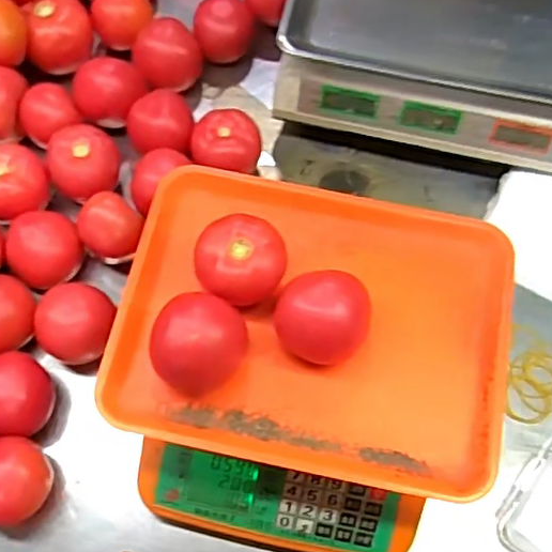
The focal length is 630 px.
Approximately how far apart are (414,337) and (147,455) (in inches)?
9.31

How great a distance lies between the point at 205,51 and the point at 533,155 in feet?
1.224

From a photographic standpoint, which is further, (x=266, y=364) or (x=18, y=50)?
(x=18, y=50)

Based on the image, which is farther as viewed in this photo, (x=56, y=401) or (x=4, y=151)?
(x=4, y=151)

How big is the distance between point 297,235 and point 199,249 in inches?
4.02

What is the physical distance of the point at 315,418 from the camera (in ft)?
1.537

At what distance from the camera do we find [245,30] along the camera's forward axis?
750 mm

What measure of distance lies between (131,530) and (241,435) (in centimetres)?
16.0

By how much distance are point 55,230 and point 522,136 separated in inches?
18.46

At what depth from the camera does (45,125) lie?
2.173 feet

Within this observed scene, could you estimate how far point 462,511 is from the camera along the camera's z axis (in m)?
0.548

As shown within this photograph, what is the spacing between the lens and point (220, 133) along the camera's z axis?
65.3 cm

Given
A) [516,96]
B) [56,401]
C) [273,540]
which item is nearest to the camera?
[273,540]

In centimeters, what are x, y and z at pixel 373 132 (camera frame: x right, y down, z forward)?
(10.1, -14.6, 68.0)

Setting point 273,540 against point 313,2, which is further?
point 313,2

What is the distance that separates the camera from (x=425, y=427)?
0.468m

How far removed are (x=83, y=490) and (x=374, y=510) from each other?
258 mm

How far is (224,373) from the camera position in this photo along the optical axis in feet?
1.458

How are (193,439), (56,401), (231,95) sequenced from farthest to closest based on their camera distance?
1. (231,95)
2. (56,401)
3. (193,439)

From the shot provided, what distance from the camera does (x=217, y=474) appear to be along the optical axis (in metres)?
0.492

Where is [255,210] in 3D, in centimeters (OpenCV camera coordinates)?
(-1.8, -5.3, 53.4)

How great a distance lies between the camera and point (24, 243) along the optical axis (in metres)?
0.595

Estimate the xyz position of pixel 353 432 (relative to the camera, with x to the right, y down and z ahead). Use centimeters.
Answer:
(5.9, 12.0, 46.6)
